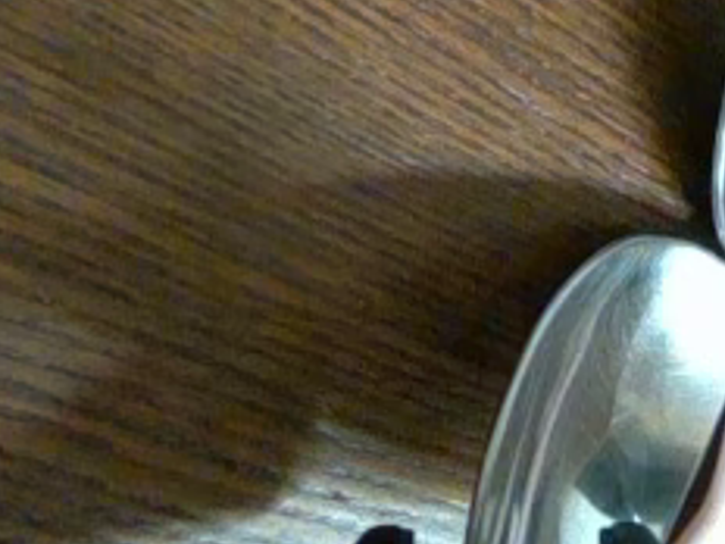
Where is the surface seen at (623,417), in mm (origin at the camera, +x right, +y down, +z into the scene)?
(30, 17, 116)

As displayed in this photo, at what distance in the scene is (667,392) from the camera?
119mm

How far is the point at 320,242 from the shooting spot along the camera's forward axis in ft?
0.334

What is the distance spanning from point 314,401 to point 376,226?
1.9 cm

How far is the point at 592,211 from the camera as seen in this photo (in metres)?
0.117

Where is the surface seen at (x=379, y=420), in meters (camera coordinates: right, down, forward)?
(0.002, 0.016, 0.109)

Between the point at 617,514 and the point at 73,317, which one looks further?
the point at 617,514

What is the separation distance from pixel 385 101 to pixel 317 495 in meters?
0.041

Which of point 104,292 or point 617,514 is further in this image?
point 617,514

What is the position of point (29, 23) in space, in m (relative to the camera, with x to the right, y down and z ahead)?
(-0.026, -0.020, 0.085)

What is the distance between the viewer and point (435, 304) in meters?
0.110

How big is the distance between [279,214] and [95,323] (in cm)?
1.9

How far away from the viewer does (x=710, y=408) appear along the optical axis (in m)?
0.125

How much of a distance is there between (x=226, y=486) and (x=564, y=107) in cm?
5.4

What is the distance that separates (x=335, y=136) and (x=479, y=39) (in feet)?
0.063

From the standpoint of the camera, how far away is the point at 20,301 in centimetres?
9.0

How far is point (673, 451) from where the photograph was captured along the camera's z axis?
123mm

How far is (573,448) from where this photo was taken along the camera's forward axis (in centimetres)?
11.1

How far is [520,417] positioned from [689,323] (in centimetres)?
2.8

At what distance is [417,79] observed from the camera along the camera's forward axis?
0.337 feet

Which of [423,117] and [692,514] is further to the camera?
[692,514]
